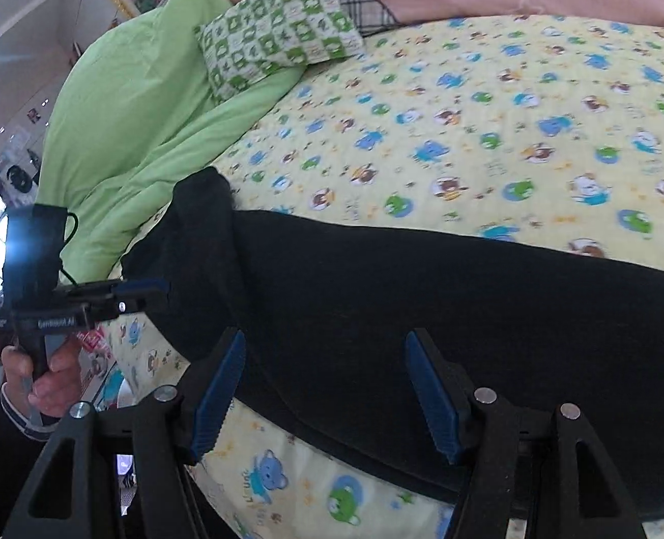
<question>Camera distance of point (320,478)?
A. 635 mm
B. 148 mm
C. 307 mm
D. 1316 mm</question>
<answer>B</answer>
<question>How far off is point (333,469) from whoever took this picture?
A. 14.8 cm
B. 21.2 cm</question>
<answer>A</answer>
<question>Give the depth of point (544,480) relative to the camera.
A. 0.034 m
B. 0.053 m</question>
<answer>B</answer>
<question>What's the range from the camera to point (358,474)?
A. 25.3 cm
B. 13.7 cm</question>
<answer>B</answer>
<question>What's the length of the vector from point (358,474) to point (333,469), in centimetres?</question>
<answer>1.7 cm</answer>
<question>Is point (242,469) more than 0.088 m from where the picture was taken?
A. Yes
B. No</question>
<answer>A</answer>
